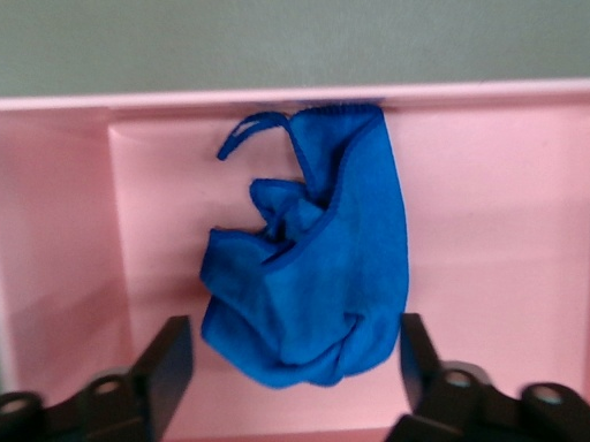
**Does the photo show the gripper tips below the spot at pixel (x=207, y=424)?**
no

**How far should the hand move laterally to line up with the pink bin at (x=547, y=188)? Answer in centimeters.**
right 15.3

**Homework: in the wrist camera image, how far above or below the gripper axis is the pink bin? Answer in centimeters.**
up 3.3

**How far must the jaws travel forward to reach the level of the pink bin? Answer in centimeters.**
11.9

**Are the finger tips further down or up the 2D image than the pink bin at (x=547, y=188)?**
down

